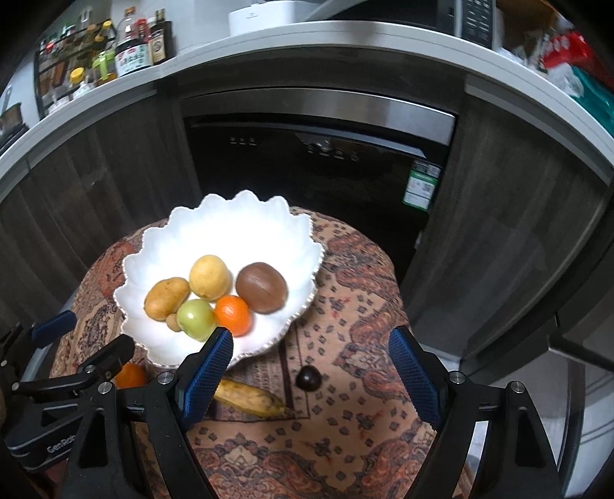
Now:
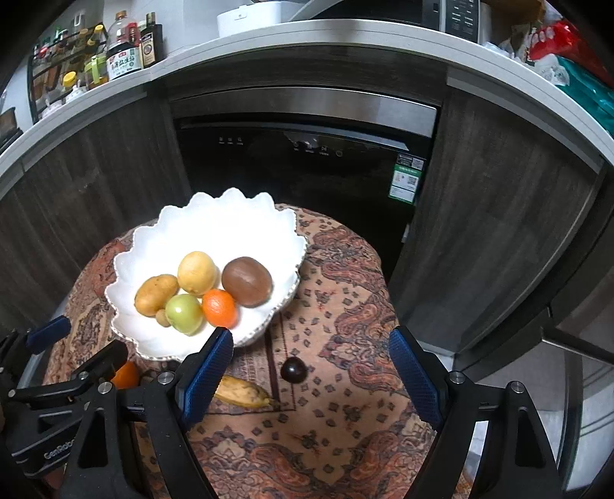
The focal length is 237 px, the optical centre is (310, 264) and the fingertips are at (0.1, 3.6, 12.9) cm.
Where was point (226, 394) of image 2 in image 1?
[240, 402]
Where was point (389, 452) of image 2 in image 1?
[400, 459]
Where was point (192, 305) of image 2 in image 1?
[205, 311]
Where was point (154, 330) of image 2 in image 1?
[165, 335]
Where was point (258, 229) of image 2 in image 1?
[272, 234]
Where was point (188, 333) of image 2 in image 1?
[200, 339]
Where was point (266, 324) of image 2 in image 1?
[283, 333]
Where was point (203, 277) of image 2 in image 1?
[216, 282]
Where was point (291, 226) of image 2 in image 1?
[306, 232]
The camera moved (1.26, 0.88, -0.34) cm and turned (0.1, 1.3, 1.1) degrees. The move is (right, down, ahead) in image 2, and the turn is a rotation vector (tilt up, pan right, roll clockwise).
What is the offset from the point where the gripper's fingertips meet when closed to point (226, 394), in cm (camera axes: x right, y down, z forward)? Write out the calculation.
Match in image 1: (240, 402)
Lens distortion: too large to triangulate
Estimated depth ≈ 20.3 cm
Right of the camera ≈ -8.5 cm
Down from the camera ≈ 13.1 cm
From the fingertips = (right, down, depth) - fingertips = (-8.5, 13.1, 20.3) - (0.1, 3.6, 12.9) = (-8.6, 9.5, 7.4) cm
If I closed now, would that point be between the fingertips? no
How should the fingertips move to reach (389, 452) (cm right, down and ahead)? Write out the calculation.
Match in image 1: (400, 459)
Lens distortion: too large to triangulate
Estimated depth ≈ 17.4 cm
Right of the camera ≈ 8.1 cm
Down from the camera ≈ 19.0 cm
From the fingertips = (right, down, depth) - fingertips = (8.1, 19.0, 17.4) - (0.1, 3.6, 12.9) = (8.0, 15.4, 4.5) cm
If I closed now, would that point be between the fingertips? no
